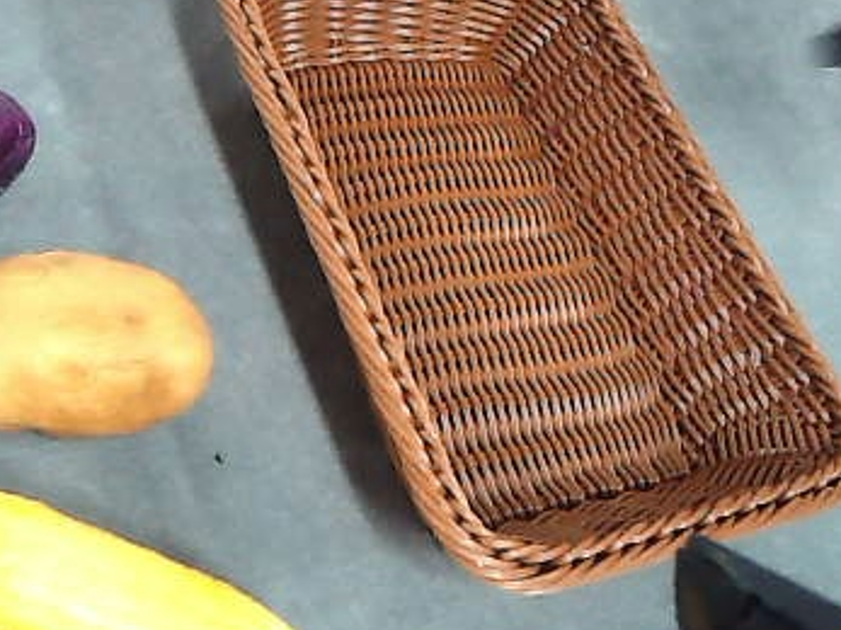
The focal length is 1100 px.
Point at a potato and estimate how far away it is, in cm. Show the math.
Pixel: (56, 342)
Endpoints: (67, 253), (67, 434)
Size in the image = 434 - 253 = 181 px
Physical size ≈ 5.9 cm
Distance = focal length * physical size / size in the image = 1100 * 5.9 / 181 = 35.9 cm
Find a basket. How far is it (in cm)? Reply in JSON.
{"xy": [599, 384], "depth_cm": 47.1}
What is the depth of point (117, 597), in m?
0.32
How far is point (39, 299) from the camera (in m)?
0.35
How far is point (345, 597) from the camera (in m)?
0.39
